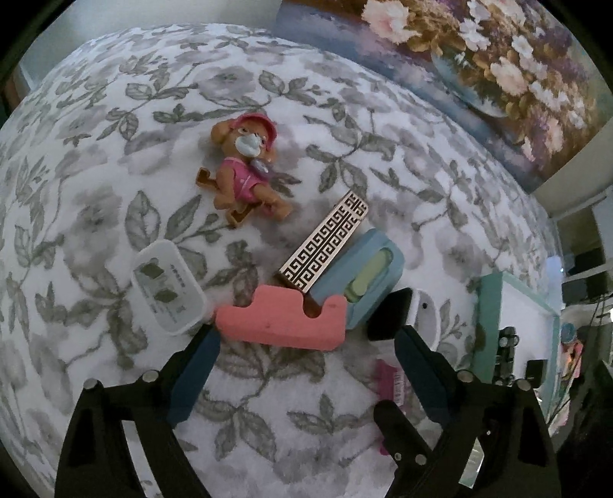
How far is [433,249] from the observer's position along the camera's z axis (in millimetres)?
185

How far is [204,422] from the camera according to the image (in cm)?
10.8

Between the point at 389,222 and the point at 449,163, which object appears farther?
the point at 449,163

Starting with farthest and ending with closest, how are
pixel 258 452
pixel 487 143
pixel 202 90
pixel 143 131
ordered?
pixel 487 143 → pixel 202 90 → pixel 143 131 → pixel 258 452

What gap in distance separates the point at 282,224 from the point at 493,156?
0.44m

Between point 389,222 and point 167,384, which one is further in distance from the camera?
point 389,222

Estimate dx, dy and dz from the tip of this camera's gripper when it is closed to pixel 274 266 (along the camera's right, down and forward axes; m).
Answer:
(-0.019, -0.033, 0.015)

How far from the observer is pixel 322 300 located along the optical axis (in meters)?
0.13

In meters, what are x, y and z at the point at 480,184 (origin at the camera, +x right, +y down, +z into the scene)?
(0.245, -0.110, 0.248)

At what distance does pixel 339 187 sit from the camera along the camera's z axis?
0.17m

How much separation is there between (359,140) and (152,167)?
0.18 metres

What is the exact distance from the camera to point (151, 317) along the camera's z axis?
0.381 ft

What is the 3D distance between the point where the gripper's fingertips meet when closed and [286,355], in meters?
0.02

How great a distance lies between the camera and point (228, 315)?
111mm

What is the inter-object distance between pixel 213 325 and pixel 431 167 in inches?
9.99

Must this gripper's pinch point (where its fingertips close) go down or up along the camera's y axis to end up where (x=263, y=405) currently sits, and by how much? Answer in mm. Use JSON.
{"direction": "down", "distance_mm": 51}

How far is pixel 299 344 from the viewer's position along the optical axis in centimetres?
12.1

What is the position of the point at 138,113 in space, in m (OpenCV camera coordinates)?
(-0.156, -0.140, 0.144)

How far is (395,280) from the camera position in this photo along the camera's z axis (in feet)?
0.49

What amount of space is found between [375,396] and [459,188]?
240mm

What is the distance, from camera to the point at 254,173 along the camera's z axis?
0.439ft

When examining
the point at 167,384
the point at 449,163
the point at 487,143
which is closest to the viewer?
the point at 167,384

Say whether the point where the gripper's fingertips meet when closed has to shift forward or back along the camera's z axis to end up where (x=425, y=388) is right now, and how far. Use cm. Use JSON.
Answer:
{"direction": "back", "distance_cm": 5.6}

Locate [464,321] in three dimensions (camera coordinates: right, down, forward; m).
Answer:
(0.149, 0.055, 0.179)

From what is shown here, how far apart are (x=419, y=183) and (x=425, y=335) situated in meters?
0.14

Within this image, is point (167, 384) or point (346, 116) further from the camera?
point (346, 116)

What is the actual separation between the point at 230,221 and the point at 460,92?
0.39m
